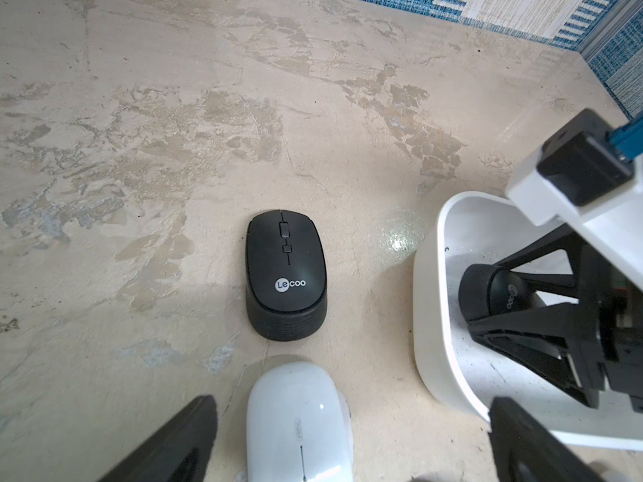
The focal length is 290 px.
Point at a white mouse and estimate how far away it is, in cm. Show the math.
Position in the image: (299, 429)
Edges: (246, 439), (351, 435)
Apparent size = sqrt((351 - 246)^2 + (439 - 435)^2) = 105 px
Physical size: about 5.9 cm
Distance = focal length * physical size / apparent size = 290 * 5.9 / 105 = 16.3 cm
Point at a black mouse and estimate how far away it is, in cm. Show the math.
Position in the image: (285, 263)
Edges: (285, 210), (286, 340)
Apparent size = sqrt((286 - 285)^2 + (340 - 210)^2) = 130 px
Physical size: about 9.5 cm
Distance = focal length * physical size / apparent size = 290 * 9.5 / 130 = 21.2 cm
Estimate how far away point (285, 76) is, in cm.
31.9
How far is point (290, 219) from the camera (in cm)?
22.8
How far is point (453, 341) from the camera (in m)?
0.242
